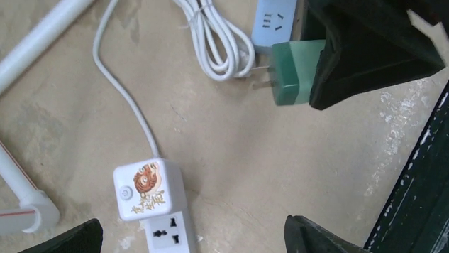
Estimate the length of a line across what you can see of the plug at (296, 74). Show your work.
True size ≈ 4.5 cm
Endpoints: (295, 40), (298, 103)
Size in the image = sqrt((298 - 295)^2 + (103 - 40)^2) = 63 px
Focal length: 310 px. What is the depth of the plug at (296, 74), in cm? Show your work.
Distance = focal length * true size / size in the image = 310 * 4.5 / 63 = 22.1 cm
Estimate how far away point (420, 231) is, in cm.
33.6
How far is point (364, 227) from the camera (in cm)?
34.9
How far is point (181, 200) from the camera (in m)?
0.325
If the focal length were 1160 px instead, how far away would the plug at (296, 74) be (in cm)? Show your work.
Distance = focal length * true size / size in the image = 1160 * 4.5 / 63 = 82.9 cm
